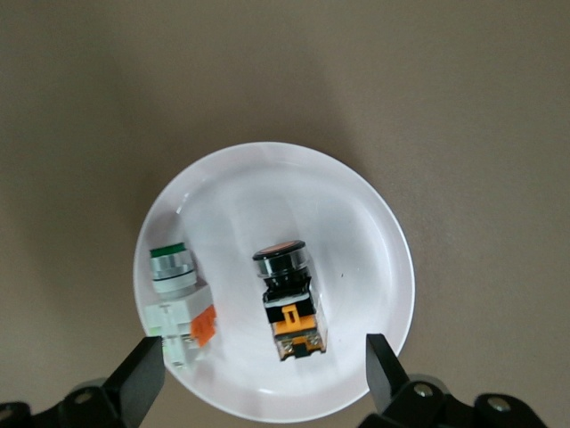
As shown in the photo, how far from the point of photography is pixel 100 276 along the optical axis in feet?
0.85

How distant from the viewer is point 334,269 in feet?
0.76

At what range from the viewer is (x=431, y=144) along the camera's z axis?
215mm

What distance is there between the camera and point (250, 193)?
233 millimetres

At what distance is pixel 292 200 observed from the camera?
0.23 meters

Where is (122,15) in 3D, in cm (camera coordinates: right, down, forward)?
(-11.5, -14.0, 23.9)

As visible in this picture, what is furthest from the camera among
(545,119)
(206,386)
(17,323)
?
(17,323)

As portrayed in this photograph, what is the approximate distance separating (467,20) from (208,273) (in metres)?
0.23

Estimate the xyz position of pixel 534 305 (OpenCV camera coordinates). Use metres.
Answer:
(0.155, 0.056, 0.214)

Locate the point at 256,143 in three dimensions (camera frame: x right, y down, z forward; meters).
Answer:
(-0.019, -0.045, 0.215)

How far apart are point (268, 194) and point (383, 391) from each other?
0.14 meters

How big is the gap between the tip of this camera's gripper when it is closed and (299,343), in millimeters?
48

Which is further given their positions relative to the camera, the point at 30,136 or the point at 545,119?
the point at 30,136

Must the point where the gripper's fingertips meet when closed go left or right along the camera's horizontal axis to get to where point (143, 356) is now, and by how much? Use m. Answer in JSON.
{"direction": "left", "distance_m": 0.043}

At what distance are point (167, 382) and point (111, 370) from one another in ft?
0.15

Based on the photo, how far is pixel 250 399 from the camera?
0.24 metres

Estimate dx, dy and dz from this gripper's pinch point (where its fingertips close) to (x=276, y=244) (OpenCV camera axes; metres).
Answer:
(0.004, -0.040, 0.069)

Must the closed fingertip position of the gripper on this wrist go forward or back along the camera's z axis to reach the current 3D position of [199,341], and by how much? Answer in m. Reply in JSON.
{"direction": "forward", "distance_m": 0.056}

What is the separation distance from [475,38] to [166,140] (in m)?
0.21

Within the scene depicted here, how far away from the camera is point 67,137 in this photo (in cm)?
25.4

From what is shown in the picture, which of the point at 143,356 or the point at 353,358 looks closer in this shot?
the point at 143,356

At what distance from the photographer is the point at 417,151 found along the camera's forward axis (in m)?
0.22

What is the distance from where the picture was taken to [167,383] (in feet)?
0.85

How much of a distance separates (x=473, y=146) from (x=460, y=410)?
162mm

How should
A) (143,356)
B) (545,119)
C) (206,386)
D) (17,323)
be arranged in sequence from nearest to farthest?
(143,356)
(545,119)
(206,386)
(17,323)

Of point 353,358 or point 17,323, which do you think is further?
point 17,323

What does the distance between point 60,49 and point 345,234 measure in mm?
244
